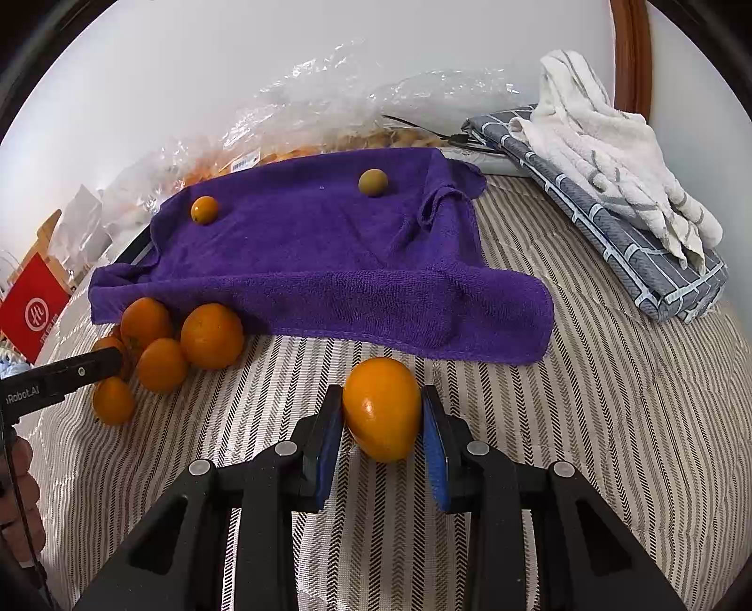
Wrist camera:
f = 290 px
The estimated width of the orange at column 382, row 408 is 2.8 centimeters.
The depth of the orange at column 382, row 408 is 9.6 centimeters.
